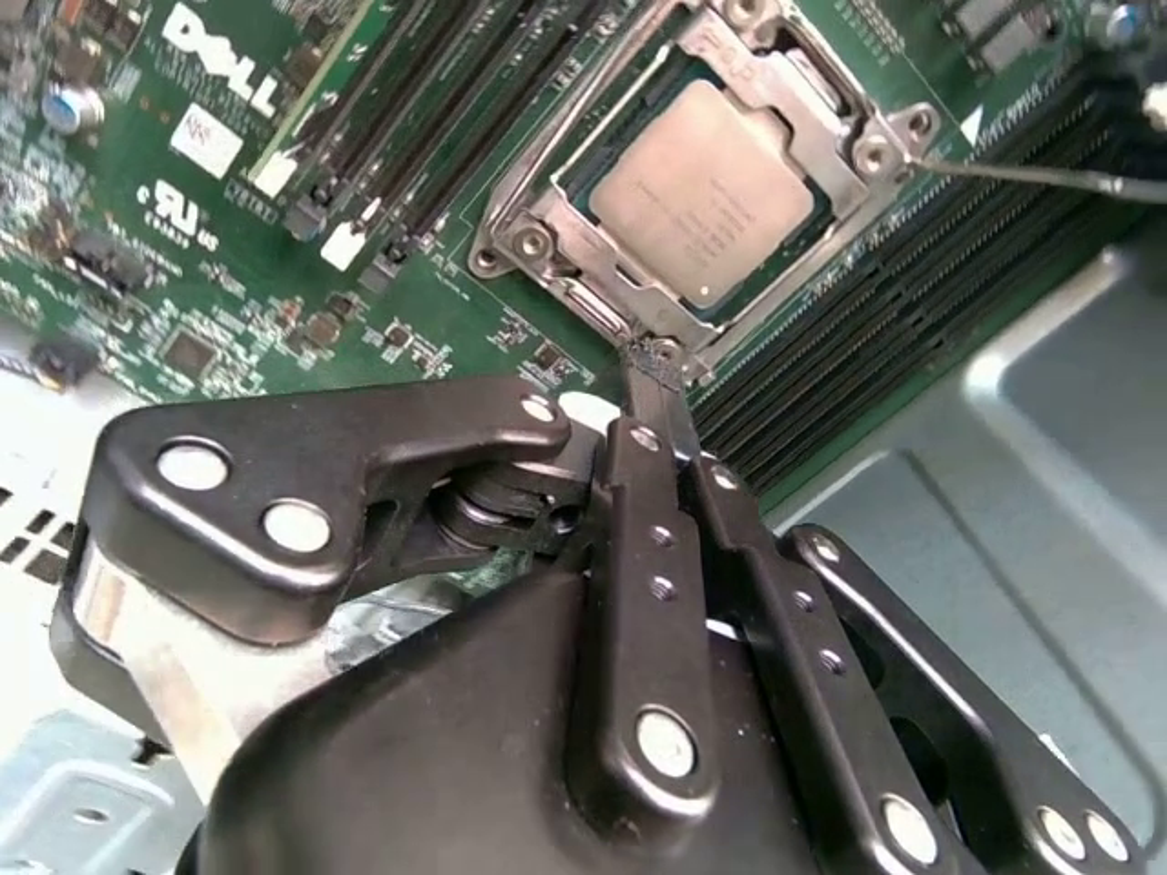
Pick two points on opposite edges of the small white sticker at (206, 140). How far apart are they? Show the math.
Actual span ≈ 1.2 cm
Opposite edges: (191, 162), (220, 121)
Span in pixels = √((220 - 191)² + (162 - 121)²) = 50 px
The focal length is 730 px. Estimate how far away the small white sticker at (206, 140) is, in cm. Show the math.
Distance from the camera = focal length × actual span / span in pixels = 730 × 1.2 / 50 = 17.5 cm
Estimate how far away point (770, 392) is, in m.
0.204
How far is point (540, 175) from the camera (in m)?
0.172
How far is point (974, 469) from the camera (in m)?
0.184
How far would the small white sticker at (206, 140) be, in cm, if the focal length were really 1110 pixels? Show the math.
Distance from the camera = focal length × actual span / span in pixels = 1110 × 1.2 / 50 = 26.6 cm
